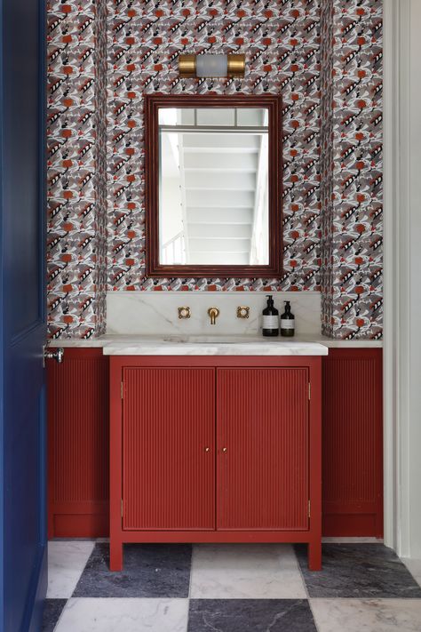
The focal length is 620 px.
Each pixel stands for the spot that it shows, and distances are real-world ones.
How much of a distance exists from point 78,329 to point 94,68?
124 centimetres

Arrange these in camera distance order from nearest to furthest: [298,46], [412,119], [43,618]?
[43,618] → [412,119] → [298,46]

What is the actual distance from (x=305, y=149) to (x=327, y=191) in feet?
0.97

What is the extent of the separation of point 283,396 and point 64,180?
1448 mm

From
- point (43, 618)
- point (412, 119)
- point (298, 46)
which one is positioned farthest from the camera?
point (298, 46)

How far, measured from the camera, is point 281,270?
3252 mm

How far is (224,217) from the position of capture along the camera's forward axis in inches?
126

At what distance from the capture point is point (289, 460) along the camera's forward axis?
8.66 ft

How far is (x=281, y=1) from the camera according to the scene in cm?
322

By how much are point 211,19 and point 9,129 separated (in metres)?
2.06

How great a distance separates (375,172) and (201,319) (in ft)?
3.74

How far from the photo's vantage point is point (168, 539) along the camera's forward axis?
2.64 metres

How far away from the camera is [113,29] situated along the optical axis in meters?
3.22

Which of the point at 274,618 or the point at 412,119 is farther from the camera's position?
the point at 412,119

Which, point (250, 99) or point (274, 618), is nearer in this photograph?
point (274, 618)

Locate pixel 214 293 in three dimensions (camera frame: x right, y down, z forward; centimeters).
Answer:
(2, -12, 327)

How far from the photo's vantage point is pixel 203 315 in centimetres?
327

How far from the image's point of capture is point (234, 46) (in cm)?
323

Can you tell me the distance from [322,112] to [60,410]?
6.53ft

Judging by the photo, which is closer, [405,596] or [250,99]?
[405,596]

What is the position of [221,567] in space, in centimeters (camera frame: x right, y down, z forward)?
(5, 108, 265)

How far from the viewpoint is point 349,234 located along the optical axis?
117 inches

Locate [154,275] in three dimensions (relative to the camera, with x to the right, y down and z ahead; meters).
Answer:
(-0.30, -0.22, 3.25)
